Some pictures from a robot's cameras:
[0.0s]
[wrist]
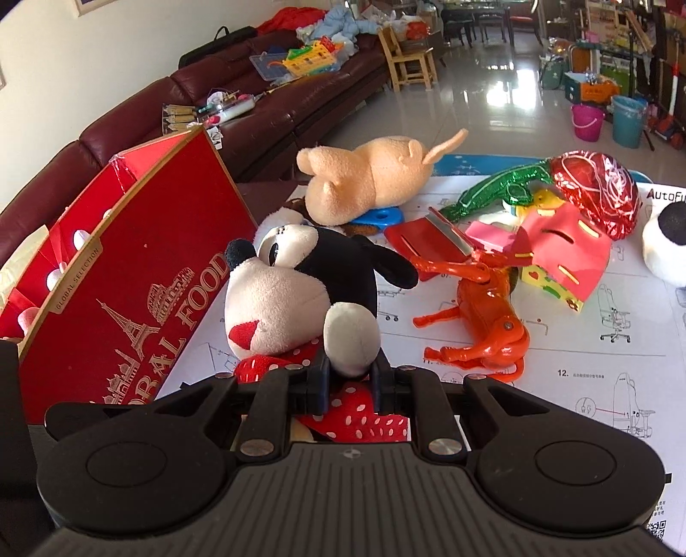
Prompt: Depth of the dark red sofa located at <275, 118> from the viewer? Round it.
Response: approx. 1.42 m

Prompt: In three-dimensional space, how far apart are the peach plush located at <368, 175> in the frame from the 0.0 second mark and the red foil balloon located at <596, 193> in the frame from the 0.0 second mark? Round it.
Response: approx. 0.29 m

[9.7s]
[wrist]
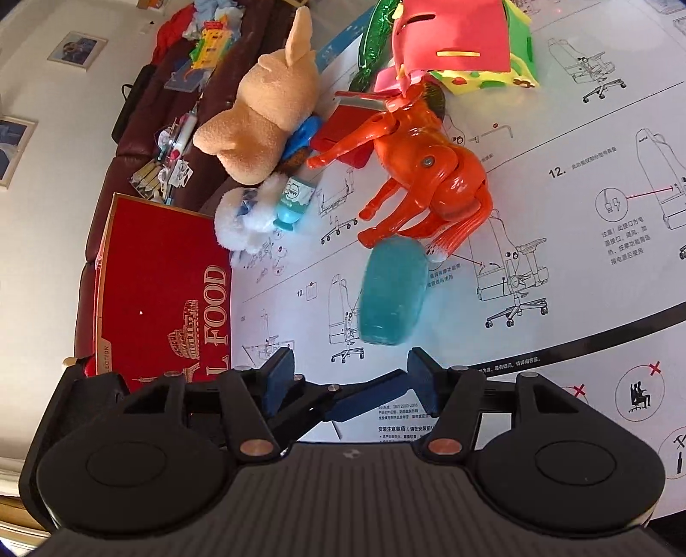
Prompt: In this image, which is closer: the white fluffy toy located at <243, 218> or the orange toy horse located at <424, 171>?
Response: the orange toy horse

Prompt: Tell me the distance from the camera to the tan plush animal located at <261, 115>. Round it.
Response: approx. 0.32 m

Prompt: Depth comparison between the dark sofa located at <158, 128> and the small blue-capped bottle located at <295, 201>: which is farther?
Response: the dark sofa

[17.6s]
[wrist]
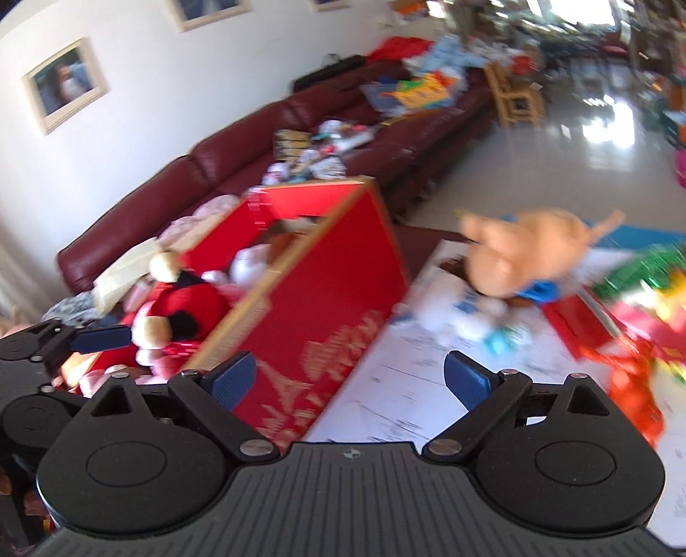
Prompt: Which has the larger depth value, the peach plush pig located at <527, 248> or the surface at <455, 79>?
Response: the surface at <455, 79>

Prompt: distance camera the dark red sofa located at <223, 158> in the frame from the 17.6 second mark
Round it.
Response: approx. 1.54 m

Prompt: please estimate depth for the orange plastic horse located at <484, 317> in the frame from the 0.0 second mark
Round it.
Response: approx. 0.25 m

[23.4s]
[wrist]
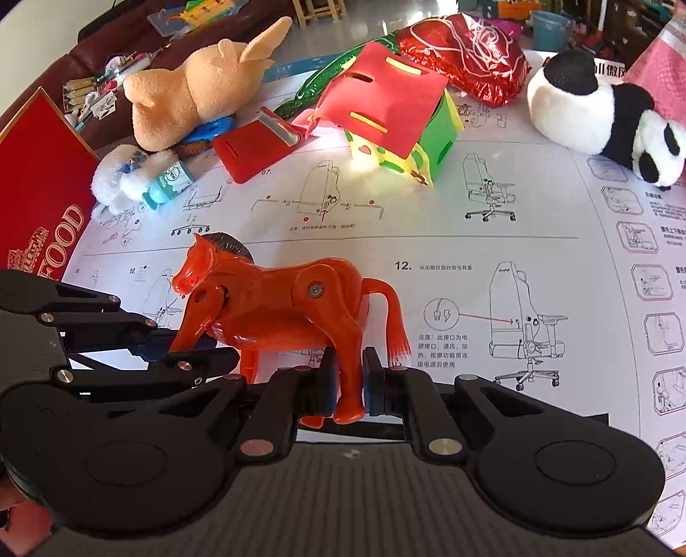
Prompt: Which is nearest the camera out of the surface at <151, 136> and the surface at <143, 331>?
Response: the surface at <143, 331>

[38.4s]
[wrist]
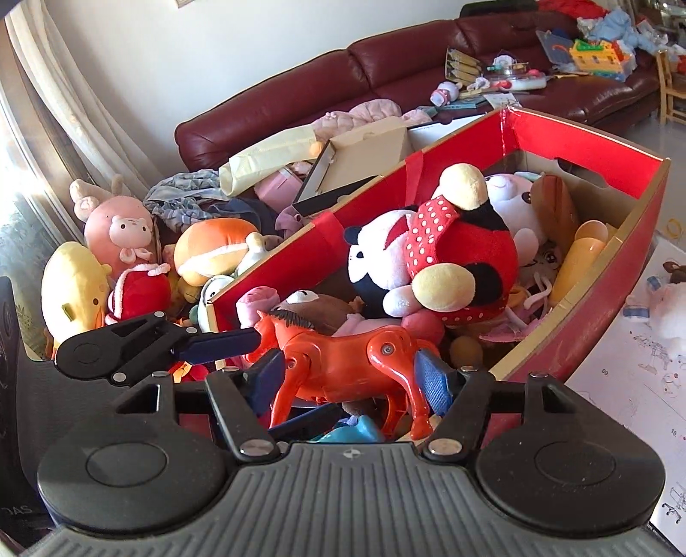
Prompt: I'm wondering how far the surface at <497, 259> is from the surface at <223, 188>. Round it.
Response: approx. 0.95 m

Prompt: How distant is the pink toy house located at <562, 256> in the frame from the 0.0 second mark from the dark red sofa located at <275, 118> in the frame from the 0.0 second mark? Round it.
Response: approx. 1.53 m

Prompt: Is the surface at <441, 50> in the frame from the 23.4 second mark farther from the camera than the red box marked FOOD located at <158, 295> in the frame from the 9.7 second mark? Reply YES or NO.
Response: NO

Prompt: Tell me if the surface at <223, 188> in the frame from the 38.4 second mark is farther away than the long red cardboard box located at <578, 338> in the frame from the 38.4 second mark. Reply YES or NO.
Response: YES

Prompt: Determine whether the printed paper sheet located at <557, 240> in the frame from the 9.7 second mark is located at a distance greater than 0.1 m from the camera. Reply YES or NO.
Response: YES

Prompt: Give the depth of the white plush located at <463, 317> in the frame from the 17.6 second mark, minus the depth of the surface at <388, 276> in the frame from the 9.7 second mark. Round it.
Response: 0.21 m

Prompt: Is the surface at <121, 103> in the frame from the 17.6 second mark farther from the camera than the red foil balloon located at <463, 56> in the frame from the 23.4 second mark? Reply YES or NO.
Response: YES

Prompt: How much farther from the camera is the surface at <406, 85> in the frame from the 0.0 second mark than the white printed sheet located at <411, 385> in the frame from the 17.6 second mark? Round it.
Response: 2.06 m

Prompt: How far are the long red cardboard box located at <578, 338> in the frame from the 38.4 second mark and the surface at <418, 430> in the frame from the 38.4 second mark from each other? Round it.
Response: approx. 0.21 m

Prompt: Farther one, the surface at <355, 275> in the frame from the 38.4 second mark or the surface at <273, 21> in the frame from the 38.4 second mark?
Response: the surface at <273, 21> in the frame from the 38.4 second mark

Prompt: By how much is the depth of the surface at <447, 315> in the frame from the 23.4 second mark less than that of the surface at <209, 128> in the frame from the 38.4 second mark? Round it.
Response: 1.02 m

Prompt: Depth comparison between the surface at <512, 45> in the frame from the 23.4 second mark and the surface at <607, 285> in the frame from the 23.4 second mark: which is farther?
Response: the surface at <512, 45> in the frame from the 23.4 second mark

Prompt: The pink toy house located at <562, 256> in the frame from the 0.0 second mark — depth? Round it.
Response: approx. 0.22 m

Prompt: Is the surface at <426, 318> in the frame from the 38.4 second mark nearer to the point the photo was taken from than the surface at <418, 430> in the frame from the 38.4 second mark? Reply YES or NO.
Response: NO

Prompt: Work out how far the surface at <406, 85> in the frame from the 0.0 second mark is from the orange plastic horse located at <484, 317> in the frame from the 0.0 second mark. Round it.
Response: approx. 2.82 m

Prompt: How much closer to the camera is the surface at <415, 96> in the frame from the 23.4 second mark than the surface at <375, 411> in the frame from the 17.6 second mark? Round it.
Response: 0.21 m

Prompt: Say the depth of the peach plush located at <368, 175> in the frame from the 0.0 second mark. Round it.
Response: approx. 0.38 m

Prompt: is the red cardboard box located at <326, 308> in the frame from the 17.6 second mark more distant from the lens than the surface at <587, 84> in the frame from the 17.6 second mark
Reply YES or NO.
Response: NO

